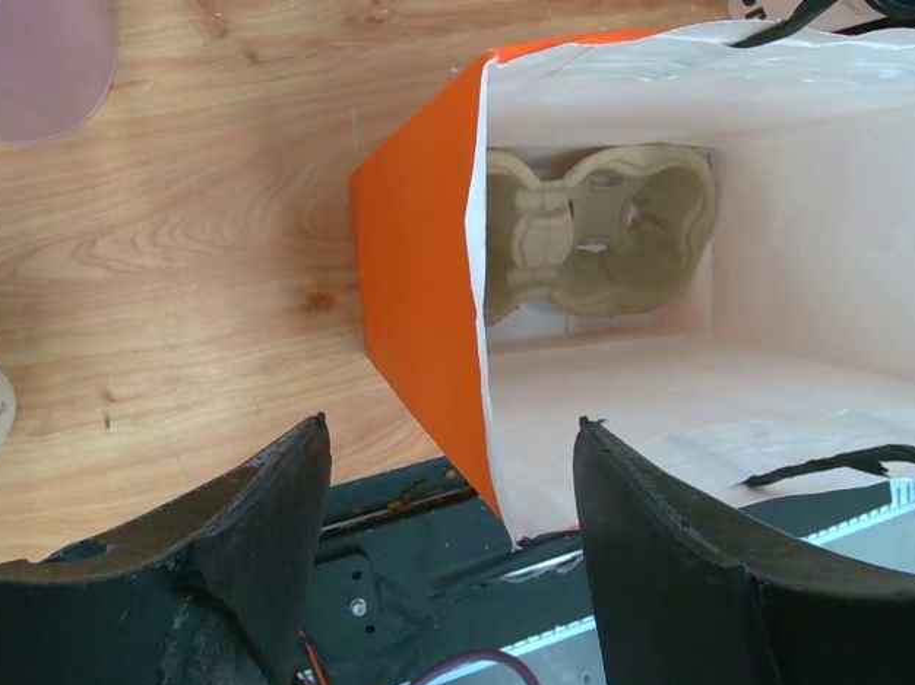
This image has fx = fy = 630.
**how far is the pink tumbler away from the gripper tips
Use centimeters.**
22.4 cm.

